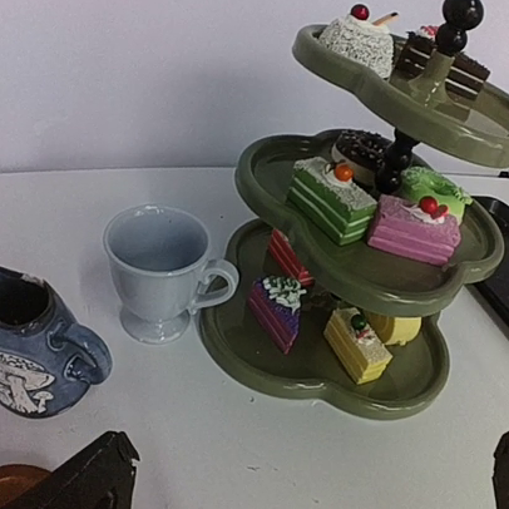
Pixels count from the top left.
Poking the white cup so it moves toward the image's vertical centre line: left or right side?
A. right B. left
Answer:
B
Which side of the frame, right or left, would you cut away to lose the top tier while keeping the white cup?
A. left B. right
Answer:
B
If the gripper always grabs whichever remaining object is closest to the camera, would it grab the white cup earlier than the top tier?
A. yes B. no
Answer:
B
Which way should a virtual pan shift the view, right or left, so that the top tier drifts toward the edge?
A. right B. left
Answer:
B
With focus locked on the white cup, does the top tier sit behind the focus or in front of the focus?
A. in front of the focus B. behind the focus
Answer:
A
